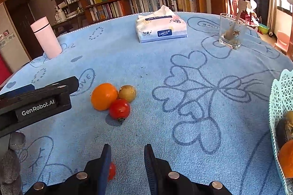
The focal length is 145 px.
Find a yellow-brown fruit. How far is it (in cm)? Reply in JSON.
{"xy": [127, 93], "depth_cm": 19.7}
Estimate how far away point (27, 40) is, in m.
2.739
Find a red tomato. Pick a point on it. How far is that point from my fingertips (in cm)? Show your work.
Where the fingertips would meet: pixel (127, 152), depth ≈ 12.9 cm
Red tomato: pixel (120, 109), depth ≈ 18.4 cm
Ahead = object depth − fingertip depth = 18.4 − 12.9 = 5.5 cm
Right of the fingertips ≈ -0.9 cm
Down from the fingertips ≈ -4.1 cm
Distance = √(ahead² + right² + down²) = √(5.5² + (-0.9)² + (-4.1)²) = 6.9 cm
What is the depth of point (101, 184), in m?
0.076
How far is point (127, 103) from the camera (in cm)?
19.0
